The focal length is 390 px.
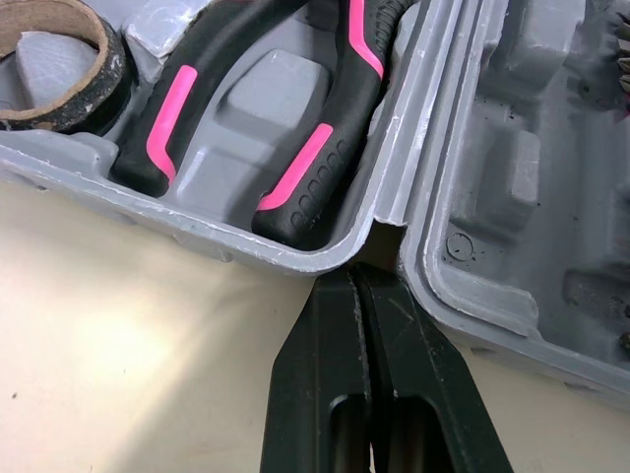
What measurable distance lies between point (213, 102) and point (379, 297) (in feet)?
0.229

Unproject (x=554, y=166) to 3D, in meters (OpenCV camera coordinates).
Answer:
(0.071, -0.022, 0.116)

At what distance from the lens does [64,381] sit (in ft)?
0.285

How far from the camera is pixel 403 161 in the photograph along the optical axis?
3.43 inches

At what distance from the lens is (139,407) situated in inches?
3.43

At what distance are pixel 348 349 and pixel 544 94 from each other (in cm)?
11.4

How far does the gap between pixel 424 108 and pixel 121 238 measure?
0.270 feet

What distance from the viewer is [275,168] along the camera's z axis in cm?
9.8

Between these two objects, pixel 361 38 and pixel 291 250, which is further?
pixel 361 38

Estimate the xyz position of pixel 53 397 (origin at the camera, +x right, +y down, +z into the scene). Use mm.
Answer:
(-59, 35, 85)

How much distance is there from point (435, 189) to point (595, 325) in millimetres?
59

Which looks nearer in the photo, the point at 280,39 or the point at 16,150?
the point at 16,150

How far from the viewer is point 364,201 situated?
3.23 inches

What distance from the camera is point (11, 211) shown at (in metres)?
0.095

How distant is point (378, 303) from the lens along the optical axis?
0.235ft

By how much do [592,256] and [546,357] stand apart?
0.153 feet

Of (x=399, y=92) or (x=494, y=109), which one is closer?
(x=399, y=92)

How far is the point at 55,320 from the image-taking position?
91 mm

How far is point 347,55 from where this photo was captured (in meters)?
0.102

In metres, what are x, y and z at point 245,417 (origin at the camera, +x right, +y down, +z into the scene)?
(-0.017, 0.041, 0.089)

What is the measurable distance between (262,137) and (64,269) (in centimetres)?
5.9
